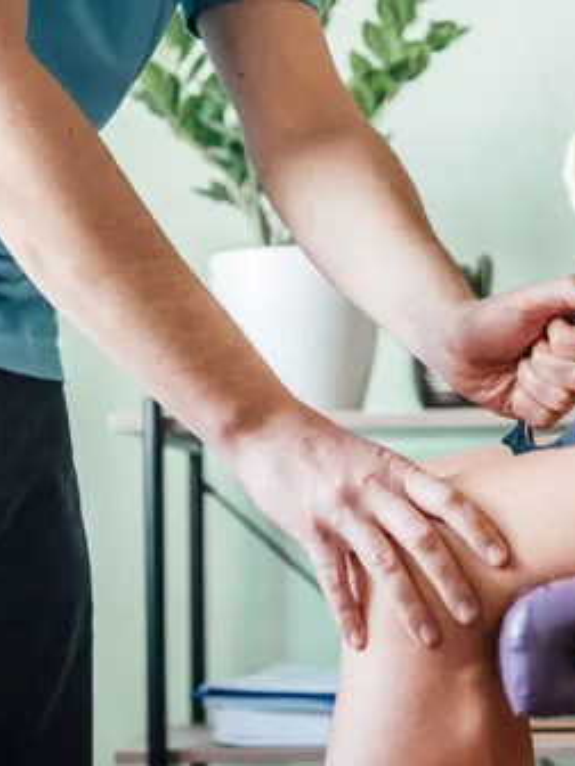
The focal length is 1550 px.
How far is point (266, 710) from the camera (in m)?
1.724
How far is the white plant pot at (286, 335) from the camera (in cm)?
177.2
